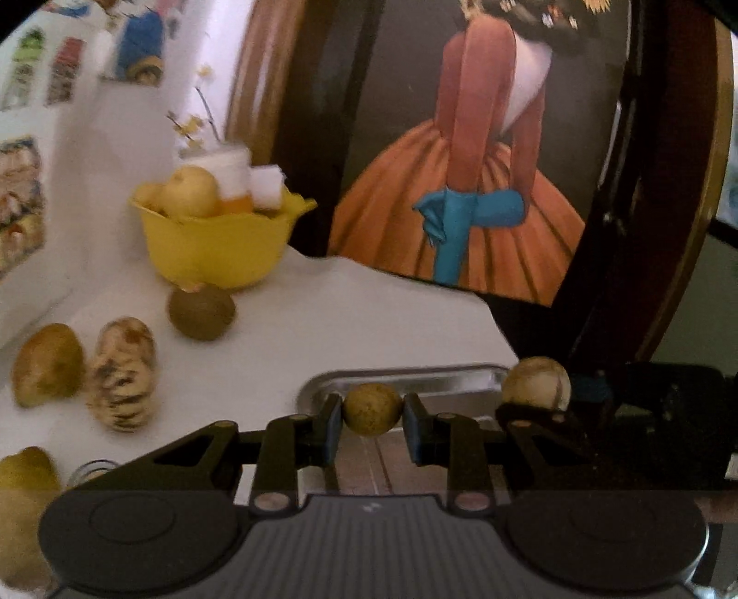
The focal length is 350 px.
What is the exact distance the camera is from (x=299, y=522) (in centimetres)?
5.3

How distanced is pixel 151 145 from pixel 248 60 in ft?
0.57

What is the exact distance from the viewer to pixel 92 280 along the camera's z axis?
270mm

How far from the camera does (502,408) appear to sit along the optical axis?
0.661ft

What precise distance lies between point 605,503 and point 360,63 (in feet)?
2.33

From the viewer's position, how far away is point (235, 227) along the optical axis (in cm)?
28.2

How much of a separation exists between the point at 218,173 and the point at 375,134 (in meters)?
0.41

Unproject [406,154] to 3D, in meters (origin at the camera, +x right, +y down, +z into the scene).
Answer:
(0.070, -0.326, 0.620)

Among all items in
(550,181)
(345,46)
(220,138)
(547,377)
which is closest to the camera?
(547,377)

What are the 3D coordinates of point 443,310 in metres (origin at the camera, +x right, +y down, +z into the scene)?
(0.093, -0.011, 0.437)

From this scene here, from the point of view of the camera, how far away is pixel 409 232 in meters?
0.70

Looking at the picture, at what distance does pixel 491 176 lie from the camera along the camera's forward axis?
0.65 m

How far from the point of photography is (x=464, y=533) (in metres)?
0.05

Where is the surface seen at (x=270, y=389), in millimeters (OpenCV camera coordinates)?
(-76, 53, 248)

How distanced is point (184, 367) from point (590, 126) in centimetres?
88.5

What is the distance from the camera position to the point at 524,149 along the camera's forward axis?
0.61 m

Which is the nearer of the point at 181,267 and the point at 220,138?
the point at 181,267

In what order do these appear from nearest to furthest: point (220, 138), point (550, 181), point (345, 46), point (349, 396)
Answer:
point (349, 396), point (220, 138), point (345, 46), point (550, 181)

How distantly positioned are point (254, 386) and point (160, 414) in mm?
76

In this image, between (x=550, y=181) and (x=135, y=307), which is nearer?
(x=135, y=307)

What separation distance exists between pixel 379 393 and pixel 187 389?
16.0cm

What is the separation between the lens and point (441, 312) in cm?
42.8

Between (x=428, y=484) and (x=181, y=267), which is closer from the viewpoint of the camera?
(x=428, y=484)
